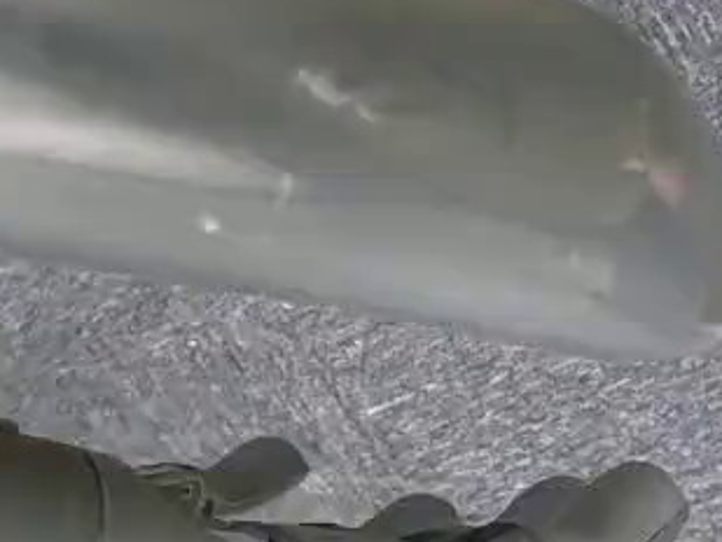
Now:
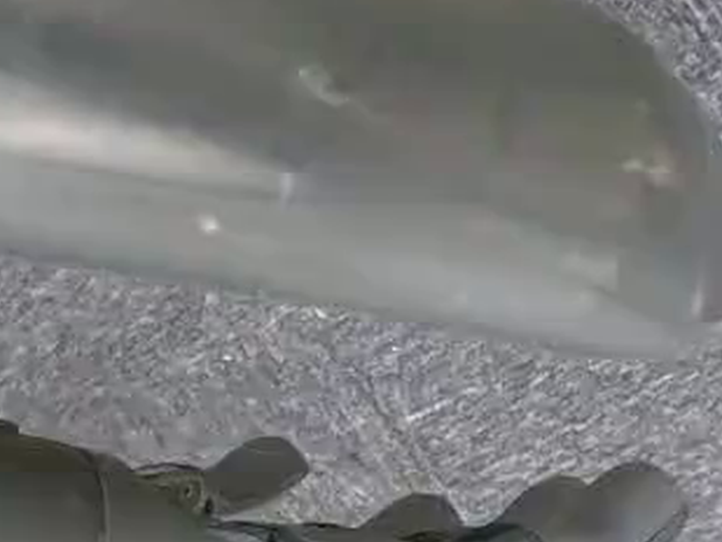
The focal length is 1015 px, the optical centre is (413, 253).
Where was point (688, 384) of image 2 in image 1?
[642, 389]
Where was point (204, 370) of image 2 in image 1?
[169, 355]
